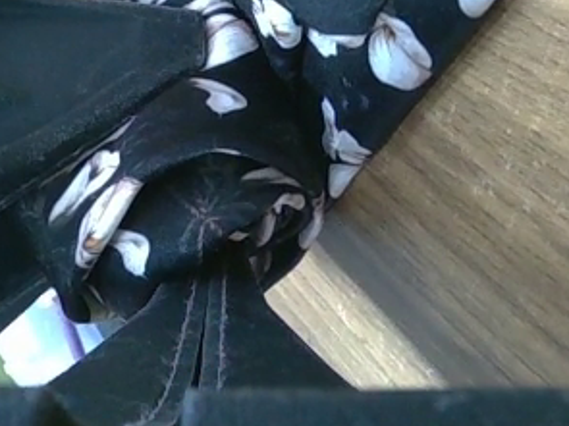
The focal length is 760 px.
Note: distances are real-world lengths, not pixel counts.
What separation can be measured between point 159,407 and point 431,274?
0.218 ft

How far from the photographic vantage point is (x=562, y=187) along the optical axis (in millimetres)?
98

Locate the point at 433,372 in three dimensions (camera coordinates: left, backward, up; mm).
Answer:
(-26, -140, -28)

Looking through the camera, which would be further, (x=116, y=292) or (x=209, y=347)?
(x=116, y=292)

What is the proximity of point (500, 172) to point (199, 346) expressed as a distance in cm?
4.7

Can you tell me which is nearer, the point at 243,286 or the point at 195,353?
the point at 195,353

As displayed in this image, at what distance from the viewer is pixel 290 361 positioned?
89 mm

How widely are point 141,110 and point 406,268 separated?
2.09 inches

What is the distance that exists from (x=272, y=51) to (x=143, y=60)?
2.3cm

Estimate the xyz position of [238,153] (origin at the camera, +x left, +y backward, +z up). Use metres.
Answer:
(0.007, -0.114, 0.009)

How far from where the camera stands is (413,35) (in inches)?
3.92

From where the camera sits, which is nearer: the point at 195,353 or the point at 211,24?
the point at 195,353

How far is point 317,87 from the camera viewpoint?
120 millimetres

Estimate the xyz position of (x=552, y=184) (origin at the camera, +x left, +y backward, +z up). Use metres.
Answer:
(-0.034, -0.099, 0.004)

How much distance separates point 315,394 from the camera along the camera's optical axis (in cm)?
3.5

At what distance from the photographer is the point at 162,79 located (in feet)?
0.409

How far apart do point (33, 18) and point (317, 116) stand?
52 millimetres

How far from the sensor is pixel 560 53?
0.090m

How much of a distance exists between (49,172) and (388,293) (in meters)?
0.065

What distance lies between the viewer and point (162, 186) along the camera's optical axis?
0.115 meters

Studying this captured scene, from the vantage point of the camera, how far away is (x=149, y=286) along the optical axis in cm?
11.5
